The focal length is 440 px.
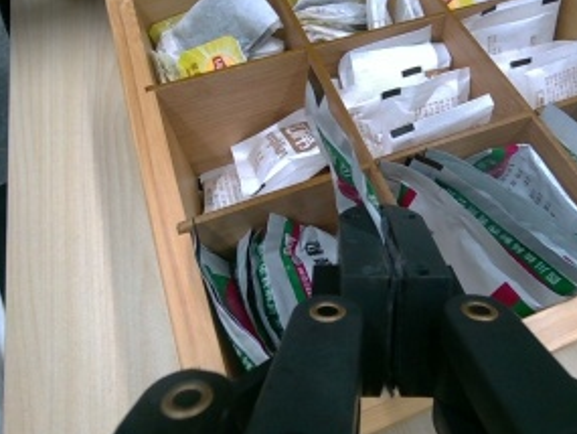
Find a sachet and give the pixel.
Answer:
(339, 167)

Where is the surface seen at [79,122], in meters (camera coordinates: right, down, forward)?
(-0.127, -0.058, 0.284)

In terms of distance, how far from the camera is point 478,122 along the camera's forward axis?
17.1 centimetres

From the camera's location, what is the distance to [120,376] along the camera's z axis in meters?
0.21

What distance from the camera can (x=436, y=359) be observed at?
76 mm

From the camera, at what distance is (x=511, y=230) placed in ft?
0.46

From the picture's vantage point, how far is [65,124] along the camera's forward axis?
0.28 m

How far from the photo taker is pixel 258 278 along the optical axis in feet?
0.53

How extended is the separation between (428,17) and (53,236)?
22.0cm

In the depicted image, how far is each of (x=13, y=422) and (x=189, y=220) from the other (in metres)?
0.13

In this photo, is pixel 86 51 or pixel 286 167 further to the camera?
pixel 86 51

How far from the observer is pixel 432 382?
0.08m

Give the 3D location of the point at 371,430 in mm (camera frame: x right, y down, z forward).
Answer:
(23, 58, 118)

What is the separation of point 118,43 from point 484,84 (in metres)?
0.16

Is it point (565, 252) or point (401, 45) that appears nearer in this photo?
point (565, 252)

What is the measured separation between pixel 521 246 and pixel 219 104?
142mm

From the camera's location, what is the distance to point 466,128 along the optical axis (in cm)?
16.3

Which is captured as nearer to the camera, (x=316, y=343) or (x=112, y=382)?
(x=316, y=343)
